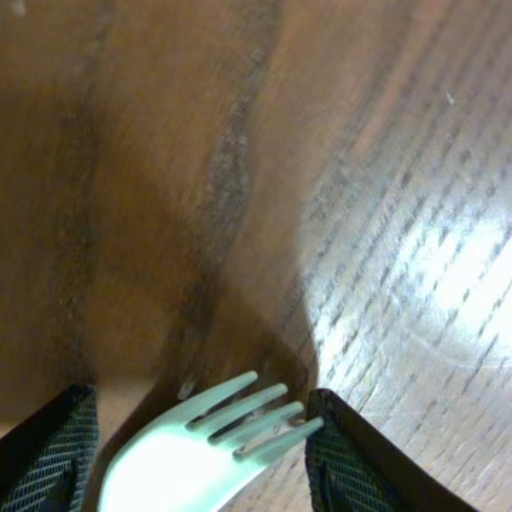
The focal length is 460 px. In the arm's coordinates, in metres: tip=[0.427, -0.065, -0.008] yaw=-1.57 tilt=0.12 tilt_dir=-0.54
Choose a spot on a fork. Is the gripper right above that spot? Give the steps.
Fork: at (182, 467)
Spot straight below the gripper: (198, 423)
Gap right in the picture ≈ -0.003 m
Gap up in the picture ≈ -0.011 m
Picture right, in the arm's axes = (cos(yaw), sin(yaw)) = (cos(-1.57), sin(-1.57)) = (0.001, -1.000)
Picture up, in the arm's axes = (-sin(yaw), cos(yaw)) = (1.000, 0.001)
Move = gap right × picture right + gap up × picture up = -0.003 × (0.001, -1.000) + (-0.011) × (1.000, 0.001) = (-0.011, 0.003) m
Goal = tip + move = (0.427, -0.065) + (-0.011, 0.003) = (0.416, -0.062) m
Length of the move = √((-0.011)² + 0.003²) = 0.011 m
Lined up (within 0.02 m)? 0.011 < 0.02, so yes
